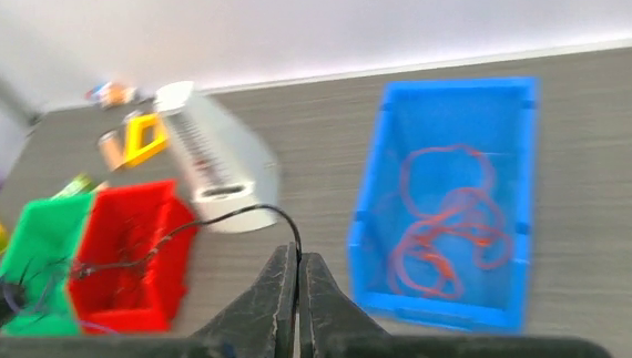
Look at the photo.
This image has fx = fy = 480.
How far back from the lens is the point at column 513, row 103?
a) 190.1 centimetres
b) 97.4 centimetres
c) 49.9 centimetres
c
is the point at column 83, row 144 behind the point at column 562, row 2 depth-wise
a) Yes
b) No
a
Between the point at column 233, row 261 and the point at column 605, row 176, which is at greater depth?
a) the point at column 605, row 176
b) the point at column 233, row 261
b
